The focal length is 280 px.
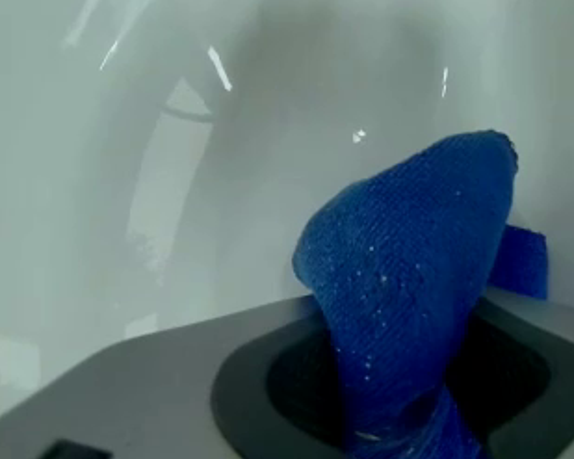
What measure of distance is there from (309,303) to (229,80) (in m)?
0.106

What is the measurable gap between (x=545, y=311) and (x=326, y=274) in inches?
2.65

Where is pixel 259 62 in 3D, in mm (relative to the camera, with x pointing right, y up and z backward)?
(-19, 81, -130)

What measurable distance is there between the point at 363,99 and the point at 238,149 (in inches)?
2.65

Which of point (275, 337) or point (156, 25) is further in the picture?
point (156, 25)

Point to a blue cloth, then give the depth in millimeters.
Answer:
[407,270], 74 millimeters

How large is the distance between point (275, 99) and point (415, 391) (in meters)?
0.132

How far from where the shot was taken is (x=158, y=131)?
0.131 meters

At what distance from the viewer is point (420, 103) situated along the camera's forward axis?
0.412ft

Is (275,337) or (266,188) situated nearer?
(275,337)

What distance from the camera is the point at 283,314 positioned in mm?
96

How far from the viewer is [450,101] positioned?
0.392ft

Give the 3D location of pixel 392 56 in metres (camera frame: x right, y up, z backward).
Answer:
(0.053, 0.094, -0.126)

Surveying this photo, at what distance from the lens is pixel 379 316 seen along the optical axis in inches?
3.10

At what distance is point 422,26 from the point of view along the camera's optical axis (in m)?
0.119

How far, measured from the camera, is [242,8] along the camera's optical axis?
0.419 ft

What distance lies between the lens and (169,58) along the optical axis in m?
0.129
